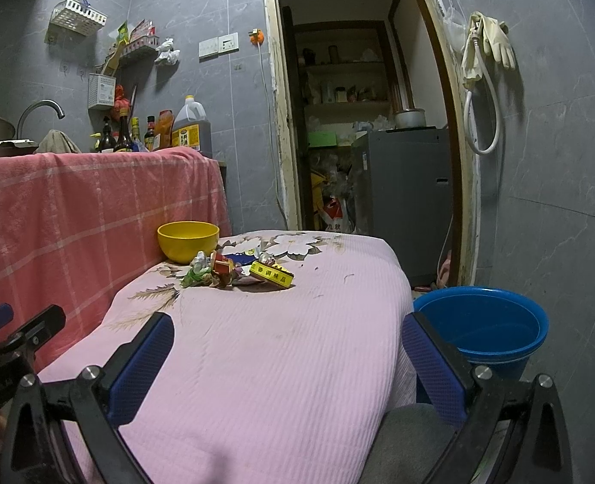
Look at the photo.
quick q: pixel (233, 145) under 47 centimeters from the cam? no
What's farther from the viewpoint: pixel (486, 88) or pixel (443, 245)? Use a full sentence. Of the two, pixel (486, 88) and pixel (443, 245), the farther is pixel (443, 245).
How much more distant from the viewpoint is pixel (303, 57) than pixel (104, 214)? Use a full sentence. Depth-wise, pixel (303, 57) exceeds pixel (104, 214) by 152.2 centimeters.
closer one? pixel (148, 133) / pixel (405, 37)
Use a full sentence. Looking at pixel (148, 133) and pixel (405, 37), the camera sits closer to pixel (148, 133).
Calculate the distance from pixel (233, 145) to pixel (443, 245). Use a full sentence. From pixel (233, 145) to pixel (443, 245) it is 112.6 centimeters.
Say how far pixel (303, 57) is from pixel (148, 133). Use a full sentence. Pixel (303, 57) and pixel (148, 133) sit about 168.4 centimeters from each other.
